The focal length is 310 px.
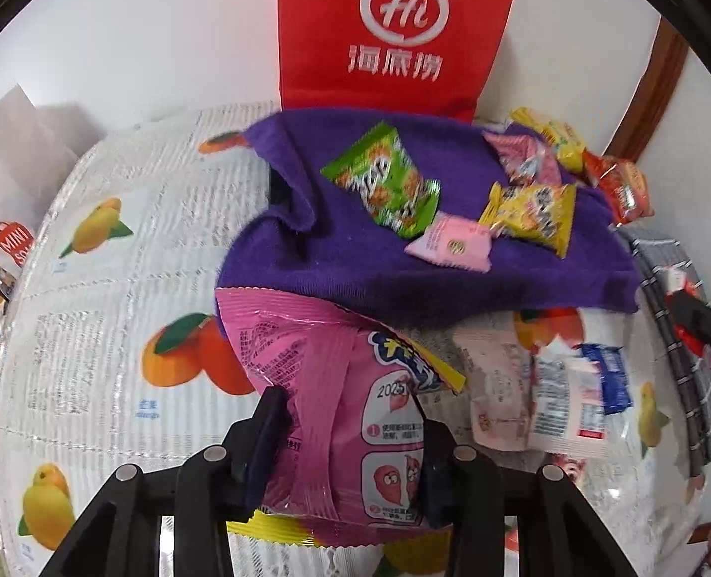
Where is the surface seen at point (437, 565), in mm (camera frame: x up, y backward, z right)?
(-143, -108, 47)

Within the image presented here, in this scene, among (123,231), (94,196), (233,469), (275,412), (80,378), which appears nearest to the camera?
(233,469)

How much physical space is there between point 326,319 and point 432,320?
8.5 centimetres

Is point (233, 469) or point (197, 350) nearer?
point (233, 469)

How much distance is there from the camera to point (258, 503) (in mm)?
64

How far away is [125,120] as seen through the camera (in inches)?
11.95

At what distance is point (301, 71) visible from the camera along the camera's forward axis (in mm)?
246

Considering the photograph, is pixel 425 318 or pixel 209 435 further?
pixel 425 318

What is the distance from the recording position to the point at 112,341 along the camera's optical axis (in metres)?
0.153

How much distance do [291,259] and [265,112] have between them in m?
0.276

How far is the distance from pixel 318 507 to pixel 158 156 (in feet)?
1.151

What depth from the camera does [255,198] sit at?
0.767ft

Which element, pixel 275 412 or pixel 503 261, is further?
pixel 503 261

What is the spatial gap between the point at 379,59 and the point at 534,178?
195mm

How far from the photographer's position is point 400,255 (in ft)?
0.687

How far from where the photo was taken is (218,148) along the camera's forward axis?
0.906ft

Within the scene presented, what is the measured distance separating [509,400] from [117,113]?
55.2cm

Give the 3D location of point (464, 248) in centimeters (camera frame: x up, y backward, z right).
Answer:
(2.6, -18.3, 6.8)

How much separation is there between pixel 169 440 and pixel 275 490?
0.096m

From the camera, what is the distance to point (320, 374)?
3.76 inches

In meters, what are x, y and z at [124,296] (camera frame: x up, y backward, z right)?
(-0.001, -0.172, -0.161)

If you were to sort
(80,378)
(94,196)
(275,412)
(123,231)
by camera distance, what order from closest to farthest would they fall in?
(275,412) → (80,378) → (123,231) → (94,196)

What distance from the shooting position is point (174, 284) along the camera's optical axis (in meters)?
0.182
